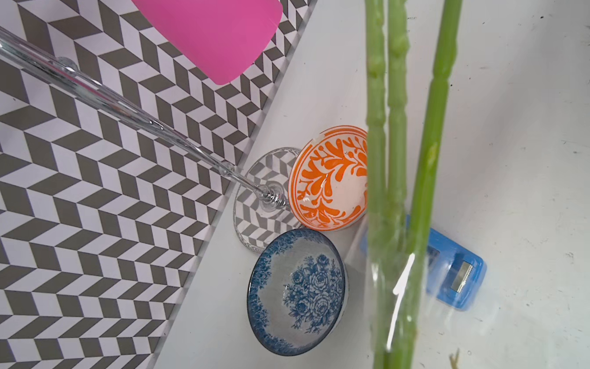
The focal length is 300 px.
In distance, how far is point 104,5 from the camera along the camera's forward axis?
412mm

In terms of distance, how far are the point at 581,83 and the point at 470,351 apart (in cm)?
27.2

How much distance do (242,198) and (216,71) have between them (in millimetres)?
219

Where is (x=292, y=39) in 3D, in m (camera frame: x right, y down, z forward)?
(0.007, -0.234, 0.563)

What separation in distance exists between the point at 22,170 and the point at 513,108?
51.6 cm

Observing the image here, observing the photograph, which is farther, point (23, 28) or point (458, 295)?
point (23, 28)

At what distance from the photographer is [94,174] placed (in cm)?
42.8

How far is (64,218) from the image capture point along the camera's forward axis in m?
0.417

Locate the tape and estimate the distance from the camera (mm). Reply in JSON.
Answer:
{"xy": [457, 274], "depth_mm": 233}

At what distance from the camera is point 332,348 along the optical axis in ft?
1.012

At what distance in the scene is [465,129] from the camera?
30.1 centimetres

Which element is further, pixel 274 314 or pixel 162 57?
pixel 162 57

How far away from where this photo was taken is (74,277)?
431 millimetres

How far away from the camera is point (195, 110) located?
19.24 inches

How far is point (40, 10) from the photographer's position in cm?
38.3

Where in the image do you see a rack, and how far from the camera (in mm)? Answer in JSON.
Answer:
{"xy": [261, 218], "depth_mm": 428}

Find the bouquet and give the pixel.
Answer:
(397,117)

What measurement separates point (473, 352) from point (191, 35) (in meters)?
0.327

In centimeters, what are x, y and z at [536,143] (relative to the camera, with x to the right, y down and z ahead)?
(24.1, -4.1, 25.1)

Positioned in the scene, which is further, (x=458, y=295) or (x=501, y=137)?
(x=501, y=137)
